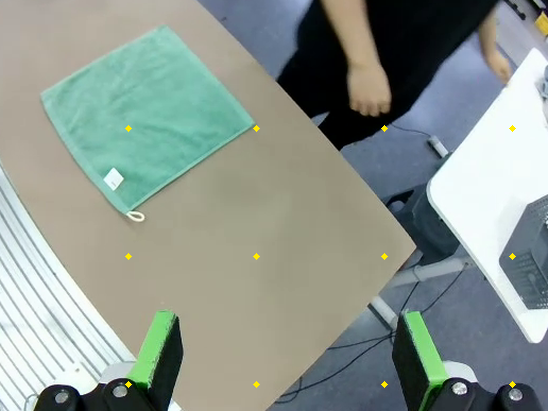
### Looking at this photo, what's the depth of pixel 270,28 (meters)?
2.08

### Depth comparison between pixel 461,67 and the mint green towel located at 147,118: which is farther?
pixel 461,67

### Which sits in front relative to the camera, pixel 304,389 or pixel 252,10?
pixel 304,389

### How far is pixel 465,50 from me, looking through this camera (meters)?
2.62

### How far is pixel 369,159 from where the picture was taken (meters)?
1.98

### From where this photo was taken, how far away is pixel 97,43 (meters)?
0.77

